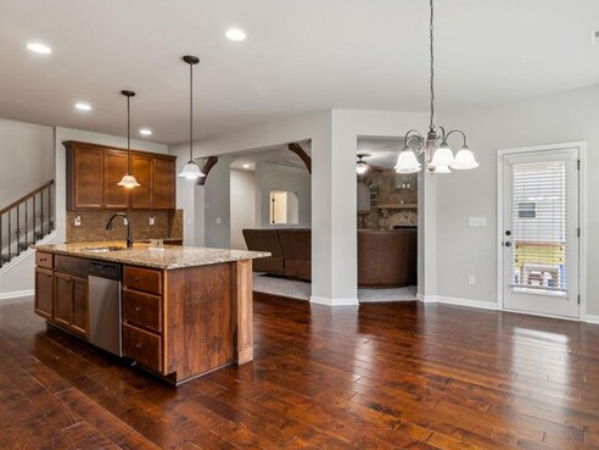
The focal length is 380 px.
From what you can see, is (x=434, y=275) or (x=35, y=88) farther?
(x=434, y=275)

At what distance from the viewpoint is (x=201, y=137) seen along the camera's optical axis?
695 cm

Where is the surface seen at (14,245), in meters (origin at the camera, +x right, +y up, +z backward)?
(-4.75, -0.34, -6.52)

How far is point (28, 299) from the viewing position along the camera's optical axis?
5.68m

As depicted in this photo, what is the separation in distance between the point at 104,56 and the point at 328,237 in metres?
3.27

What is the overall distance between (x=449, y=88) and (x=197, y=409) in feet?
13.3

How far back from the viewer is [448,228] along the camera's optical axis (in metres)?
5.21

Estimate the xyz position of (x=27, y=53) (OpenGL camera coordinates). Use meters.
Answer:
(-2.43, 1.54, -3.47)

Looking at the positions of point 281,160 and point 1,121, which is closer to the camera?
point 1,121

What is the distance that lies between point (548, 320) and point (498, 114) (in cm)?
259

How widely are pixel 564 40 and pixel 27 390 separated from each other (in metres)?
4.90

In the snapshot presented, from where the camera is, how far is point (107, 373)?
299 cm

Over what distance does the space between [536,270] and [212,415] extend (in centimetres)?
412

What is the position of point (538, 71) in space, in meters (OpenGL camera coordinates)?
(2.43, 1.56, -3.74)

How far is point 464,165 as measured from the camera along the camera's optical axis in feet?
8.26

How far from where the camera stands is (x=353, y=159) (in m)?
5.24

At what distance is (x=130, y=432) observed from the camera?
2.15 metres

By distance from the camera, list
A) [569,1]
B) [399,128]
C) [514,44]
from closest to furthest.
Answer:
1. [569,1]
2. [514,44]
3. [399,128]

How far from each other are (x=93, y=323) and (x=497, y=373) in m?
3.34

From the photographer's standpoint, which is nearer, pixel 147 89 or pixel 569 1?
pixel 569 1

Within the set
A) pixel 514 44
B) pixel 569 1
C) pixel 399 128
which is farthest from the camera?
pixel 399 128

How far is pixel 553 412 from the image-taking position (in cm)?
227

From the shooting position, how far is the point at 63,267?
3.77m
